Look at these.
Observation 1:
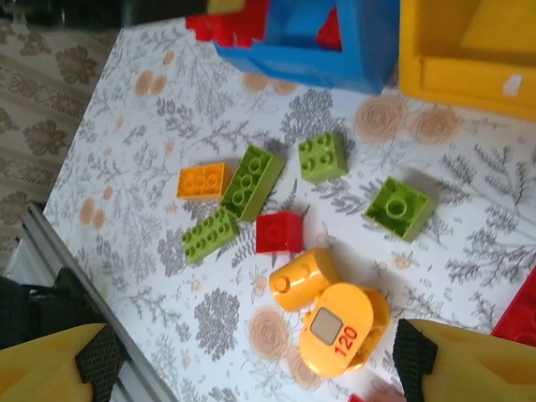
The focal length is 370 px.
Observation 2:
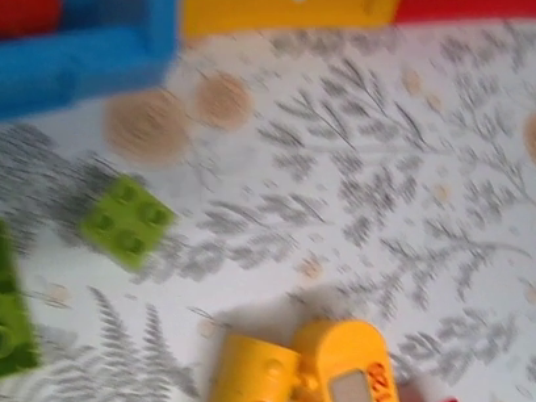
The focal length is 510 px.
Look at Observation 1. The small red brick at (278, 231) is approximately 1.5 inches in width.
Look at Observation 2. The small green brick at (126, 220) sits 8.7 inches from the camera.
